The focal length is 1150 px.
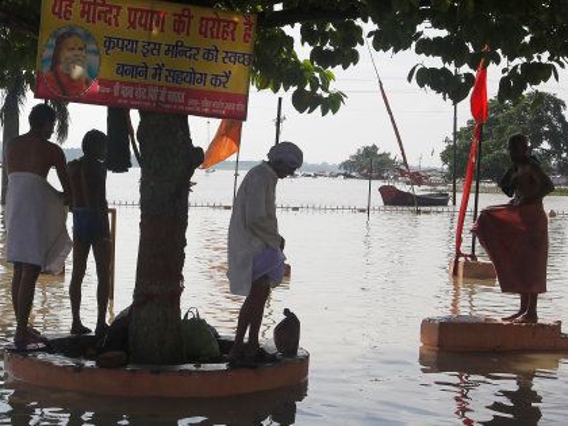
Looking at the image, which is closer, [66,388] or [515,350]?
[66,388]

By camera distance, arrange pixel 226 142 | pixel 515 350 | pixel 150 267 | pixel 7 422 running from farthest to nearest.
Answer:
pixel 226 142
pixel 515 350
pixel 150 267
pixel 7 422

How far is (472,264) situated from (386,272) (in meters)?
1.77

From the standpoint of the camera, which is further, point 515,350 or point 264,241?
point 515,350

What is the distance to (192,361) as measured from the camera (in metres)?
8.23

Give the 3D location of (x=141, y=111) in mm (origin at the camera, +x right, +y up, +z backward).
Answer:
(-992, 705, -8013)

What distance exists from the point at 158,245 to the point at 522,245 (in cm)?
360

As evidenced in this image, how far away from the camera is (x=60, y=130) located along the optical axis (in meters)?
43.4

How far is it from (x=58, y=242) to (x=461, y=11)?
3375 mm

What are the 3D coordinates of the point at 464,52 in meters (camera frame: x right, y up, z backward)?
(1.13, 1.00, -7.17)

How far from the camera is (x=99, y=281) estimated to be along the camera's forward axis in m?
9.05

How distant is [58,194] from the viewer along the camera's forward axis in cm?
827

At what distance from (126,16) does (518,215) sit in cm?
412

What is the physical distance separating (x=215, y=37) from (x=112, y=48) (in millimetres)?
710

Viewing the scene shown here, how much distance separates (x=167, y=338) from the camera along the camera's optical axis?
26.2ft

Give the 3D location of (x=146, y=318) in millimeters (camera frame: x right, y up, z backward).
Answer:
(-949, -729, -7965)

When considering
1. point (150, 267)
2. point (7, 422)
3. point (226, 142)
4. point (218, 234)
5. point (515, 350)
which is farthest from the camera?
point (218, 234)

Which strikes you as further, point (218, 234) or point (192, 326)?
point (218, 234)

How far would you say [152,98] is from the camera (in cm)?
781

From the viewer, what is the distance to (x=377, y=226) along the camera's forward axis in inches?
1439

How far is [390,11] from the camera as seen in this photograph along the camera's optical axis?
6833mm

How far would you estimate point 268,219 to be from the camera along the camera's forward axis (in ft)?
25.4

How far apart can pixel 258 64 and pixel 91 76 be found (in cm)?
249
